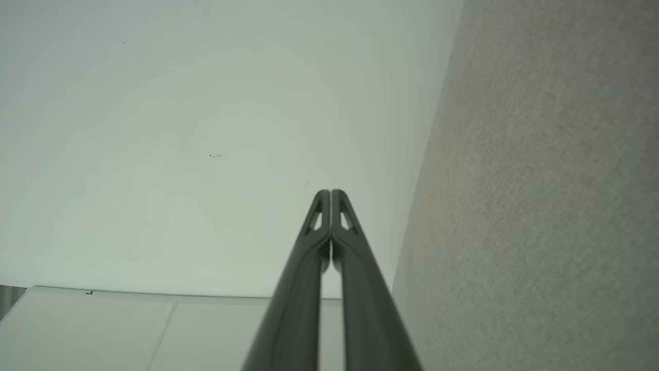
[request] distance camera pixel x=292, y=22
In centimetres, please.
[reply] 41.8 cm
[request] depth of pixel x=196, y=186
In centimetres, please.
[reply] 57.4 cm
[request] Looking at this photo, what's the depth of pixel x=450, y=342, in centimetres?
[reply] 28.2 cm
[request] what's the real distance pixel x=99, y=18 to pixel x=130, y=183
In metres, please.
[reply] 0.337 m
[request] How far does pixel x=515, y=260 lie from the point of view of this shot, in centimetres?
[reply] 18.5 cm
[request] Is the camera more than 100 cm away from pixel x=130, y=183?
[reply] nope
